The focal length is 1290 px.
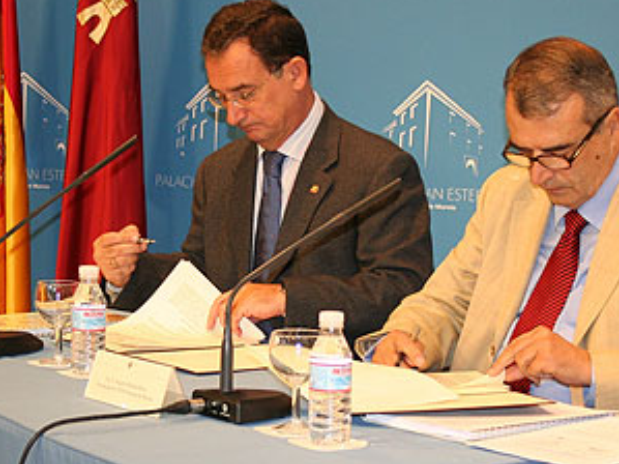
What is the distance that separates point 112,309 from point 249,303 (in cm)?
59

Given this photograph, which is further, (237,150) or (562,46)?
(237,150)

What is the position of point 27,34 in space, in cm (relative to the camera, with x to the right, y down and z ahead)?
(-105, -73, 480)

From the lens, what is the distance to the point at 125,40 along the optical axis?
169 inches

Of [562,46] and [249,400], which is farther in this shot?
[562,46]

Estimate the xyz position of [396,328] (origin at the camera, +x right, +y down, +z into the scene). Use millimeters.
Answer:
(173, 192, 2560)

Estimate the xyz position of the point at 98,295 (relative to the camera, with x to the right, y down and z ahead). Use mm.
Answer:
(-370, 111, 2245)

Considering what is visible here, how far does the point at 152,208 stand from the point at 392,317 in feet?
7.18

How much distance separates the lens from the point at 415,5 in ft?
13.1

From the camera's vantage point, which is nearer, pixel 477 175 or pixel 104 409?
pixel 104 409

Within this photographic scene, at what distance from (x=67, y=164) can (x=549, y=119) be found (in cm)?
242

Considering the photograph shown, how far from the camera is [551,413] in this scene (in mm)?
1833

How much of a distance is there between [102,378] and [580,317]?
88 cm

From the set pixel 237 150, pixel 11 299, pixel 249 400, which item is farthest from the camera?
pixel 11 299

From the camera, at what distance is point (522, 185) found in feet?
8.44

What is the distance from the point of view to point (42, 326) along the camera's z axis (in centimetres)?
267

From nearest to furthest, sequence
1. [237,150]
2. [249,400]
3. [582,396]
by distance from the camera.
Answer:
1. [249,400]
2. [582,396]
3. [237,150]

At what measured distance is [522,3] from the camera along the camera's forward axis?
148 inches

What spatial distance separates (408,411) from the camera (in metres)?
1.78

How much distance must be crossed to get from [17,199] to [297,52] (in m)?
1.66

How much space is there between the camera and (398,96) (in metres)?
4.05

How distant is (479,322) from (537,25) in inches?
57.5

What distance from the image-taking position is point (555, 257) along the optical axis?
2.45 m
